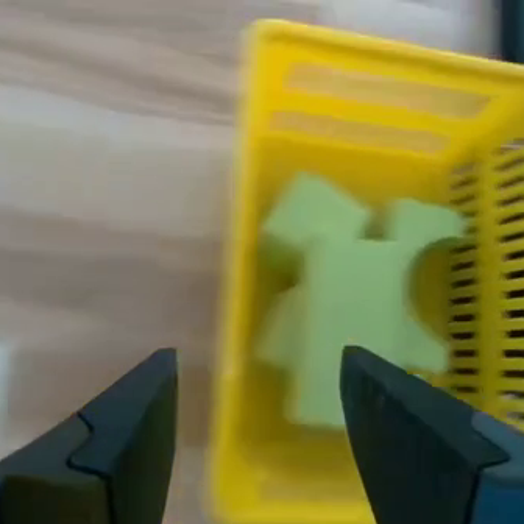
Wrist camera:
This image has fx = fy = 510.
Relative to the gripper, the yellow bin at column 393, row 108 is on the right.
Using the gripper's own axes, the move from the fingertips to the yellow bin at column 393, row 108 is 2.2 inches to the right, 2.0 inches up and 4.3 inches forward.
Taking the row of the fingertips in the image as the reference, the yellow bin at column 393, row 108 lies above it.
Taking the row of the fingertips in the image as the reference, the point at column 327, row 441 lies below it.
